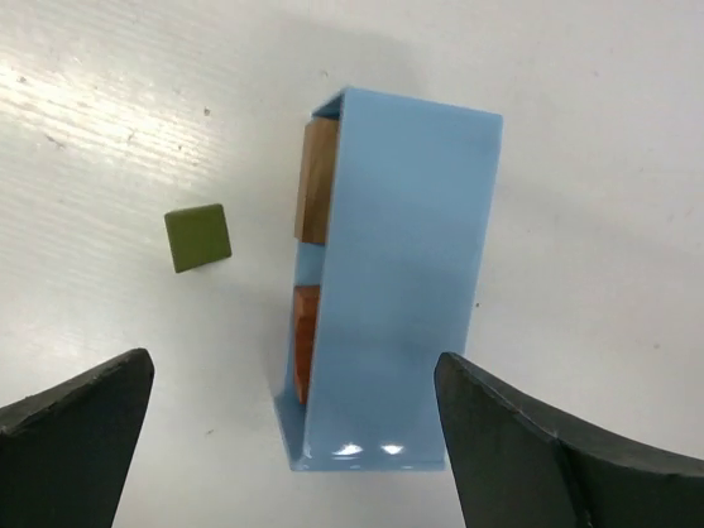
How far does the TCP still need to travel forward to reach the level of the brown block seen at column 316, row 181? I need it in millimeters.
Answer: The brown block seen at column 316, row 181 is 126 mm ahead.
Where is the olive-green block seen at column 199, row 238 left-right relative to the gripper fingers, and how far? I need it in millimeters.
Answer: That's 53 mm to the left.
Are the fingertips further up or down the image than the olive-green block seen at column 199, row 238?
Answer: In the image, the fingertips appear further down.
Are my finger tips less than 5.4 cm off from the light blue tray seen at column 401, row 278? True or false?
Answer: false
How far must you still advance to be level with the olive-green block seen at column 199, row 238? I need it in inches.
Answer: Looks like 4.2 in.
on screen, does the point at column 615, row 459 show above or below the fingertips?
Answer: The point at column 615, row 459 appears below the fingertips in the frame.
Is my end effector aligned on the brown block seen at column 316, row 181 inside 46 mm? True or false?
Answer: true
